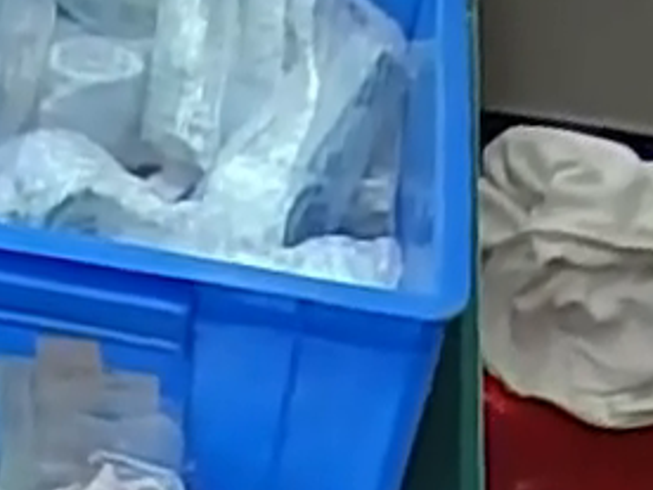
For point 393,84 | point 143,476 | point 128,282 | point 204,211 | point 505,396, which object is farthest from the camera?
point 505,396

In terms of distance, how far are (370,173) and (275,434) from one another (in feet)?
0.70

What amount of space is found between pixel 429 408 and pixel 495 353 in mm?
462

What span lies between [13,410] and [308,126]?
244 millimetres

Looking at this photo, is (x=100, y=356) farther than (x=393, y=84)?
No

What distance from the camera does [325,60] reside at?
89.6cm

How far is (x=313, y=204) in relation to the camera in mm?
898

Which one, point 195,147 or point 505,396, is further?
point 505,396

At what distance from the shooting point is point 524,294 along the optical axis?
116.6 cm

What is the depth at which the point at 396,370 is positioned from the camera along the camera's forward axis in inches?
27.87

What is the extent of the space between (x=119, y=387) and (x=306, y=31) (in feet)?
0.86

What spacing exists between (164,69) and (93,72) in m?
0.05

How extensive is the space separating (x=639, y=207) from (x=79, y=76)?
0.44 meters

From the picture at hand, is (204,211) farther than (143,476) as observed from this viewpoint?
Yes

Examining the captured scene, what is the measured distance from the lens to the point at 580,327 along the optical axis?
1.17m

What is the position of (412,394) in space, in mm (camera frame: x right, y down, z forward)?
(37, 65, 712)

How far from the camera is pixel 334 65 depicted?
0.90 meters

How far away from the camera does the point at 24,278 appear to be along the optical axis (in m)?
0.67

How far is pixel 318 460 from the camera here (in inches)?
30.21

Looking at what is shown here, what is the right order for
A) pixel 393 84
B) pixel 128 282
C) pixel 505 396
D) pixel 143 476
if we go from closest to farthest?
pixel 128 282 < pixel 143 476 < pixel 393 84 < pixel 505 396

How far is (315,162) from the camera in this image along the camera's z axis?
896mm

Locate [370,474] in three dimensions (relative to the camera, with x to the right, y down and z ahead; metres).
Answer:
(0.020, 0.106, 0.750)

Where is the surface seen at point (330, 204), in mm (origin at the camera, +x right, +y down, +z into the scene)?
(2, -23, 907)
